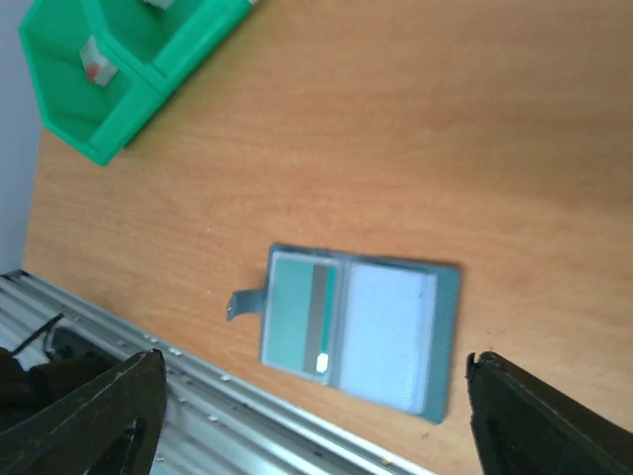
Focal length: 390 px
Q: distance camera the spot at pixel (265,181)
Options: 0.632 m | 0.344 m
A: 0.344 m
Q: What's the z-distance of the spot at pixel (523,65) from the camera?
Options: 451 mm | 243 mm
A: 243 mm
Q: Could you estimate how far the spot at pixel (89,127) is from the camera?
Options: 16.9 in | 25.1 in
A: 16.9 in
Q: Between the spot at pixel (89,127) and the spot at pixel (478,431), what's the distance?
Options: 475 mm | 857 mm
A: 475 mm
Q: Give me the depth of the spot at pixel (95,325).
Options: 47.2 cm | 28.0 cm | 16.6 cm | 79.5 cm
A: 47.2 cm
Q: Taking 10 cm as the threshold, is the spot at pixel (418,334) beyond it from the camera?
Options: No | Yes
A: Yes
